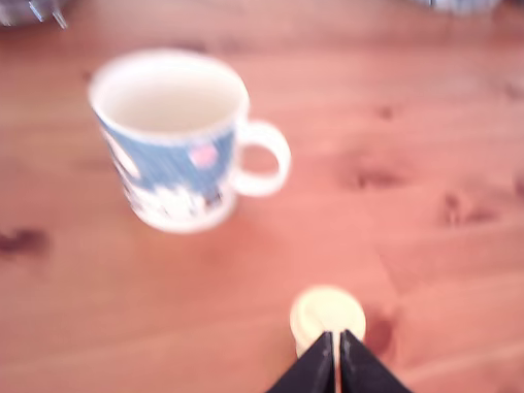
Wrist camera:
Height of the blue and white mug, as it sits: 8.1 cm
